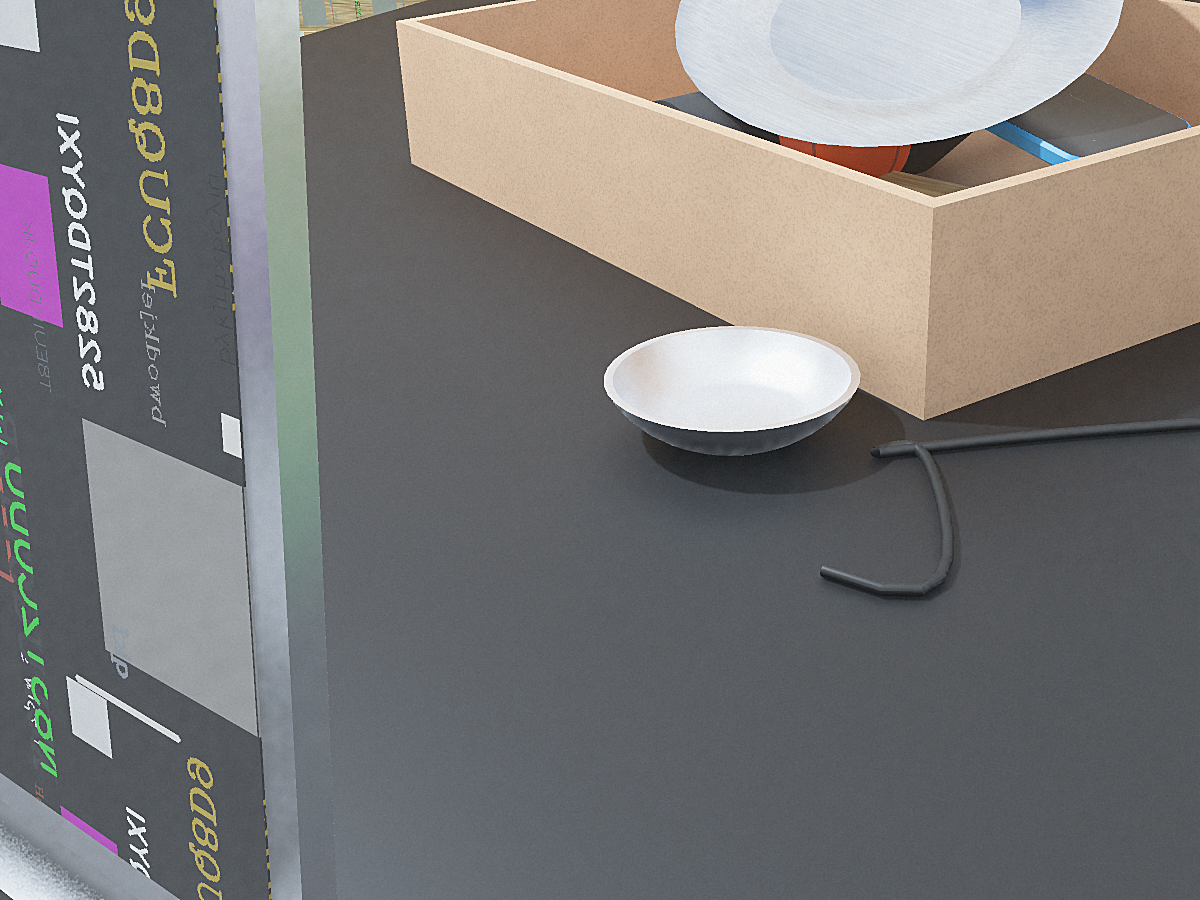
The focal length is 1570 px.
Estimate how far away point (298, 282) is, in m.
0.24
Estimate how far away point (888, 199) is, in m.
0.51
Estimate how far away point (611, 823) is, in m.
0.36
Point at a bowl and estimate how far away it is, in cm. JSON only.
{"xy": [732, 387], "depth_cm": 55.2}
